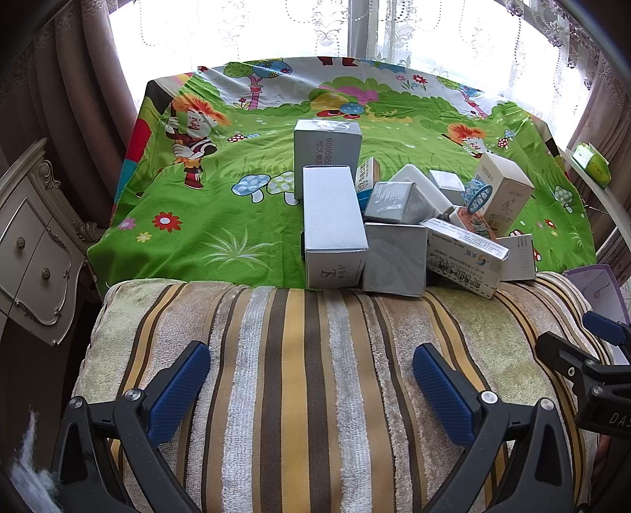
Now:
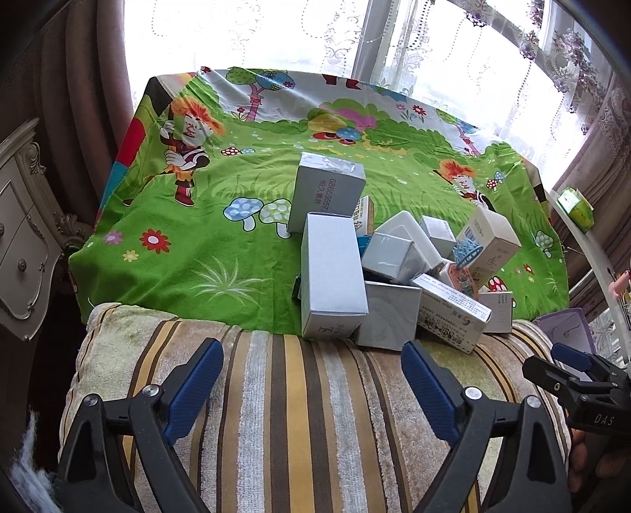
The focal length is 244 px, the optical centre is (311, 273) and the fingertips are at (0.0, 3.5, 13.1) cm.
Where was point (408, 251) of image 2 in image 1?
[411, 193]
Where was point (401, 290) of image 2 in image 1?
[405, 229]
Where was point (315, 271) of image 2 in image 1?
[310, 214]
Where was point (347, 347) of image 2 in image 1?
[354, 293]
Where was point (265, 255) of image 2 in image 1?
[274, 222]
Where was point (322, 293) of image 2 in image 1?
[318, 233]
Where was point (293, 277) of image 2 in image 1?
[299, 235]
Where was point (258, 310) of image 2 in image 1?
[268, 272]
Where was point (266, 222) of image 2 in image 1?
[273, 193]
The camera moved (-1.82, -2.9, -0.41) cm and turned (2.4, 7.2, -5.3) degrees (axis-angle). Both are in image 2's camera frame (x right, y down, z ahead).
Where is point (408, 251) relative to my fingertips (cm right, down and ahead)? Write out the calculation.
In image 1: (411, 193)
Lens distortion: too large to triangulate
Depth by eye: about 18.2 cm
Right of the camera: about 7.7 cm
Down from the camera: about -1.7 cm
Offset = (right, down, depth) - fingertips = (7.7, -1.7, 18.2) - (0.0, 3.5, 13.1) = (7.7, -5.2, 5.1) cm
Would closing now pinch that exact spot? no
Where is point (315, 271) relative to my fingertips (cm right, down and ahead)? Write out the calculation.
In image 1: (310, 214)
Lens distortion: small
Without the rotation = (310, 214) rotated by (-2.4, -7.2, 5.3) degrees = (284, 223)
Shift in y = 223 - 271 = -48 px
Pixels from centre = 223 - 273 = -50 px
Depth = (focal length * move down - pixels from centre * move ahead) / shift = (244 * (-2.9) - (-50) * (-0.41)) / (-48) = (-707.6 - 20.5) / (-48) = -728.1 / (-48) = 15.2 cm
Right of the camera = (x - centre x) * depth / focal length = (315 - 311) * 15.2 / 244 = 0.2 cm
Down from the camera = (y - centre y) * depth / focal length = (271 - 273) * 15.2 / 244 = -0.1 cm
Offset = (right, down, depth) - fingertips = (0.2, -0.1, 15.2) - (0.0, 3.5, 13.1) = (0.2, -3.6, 2.1) cm
Would closing now pinch that exact spot? no
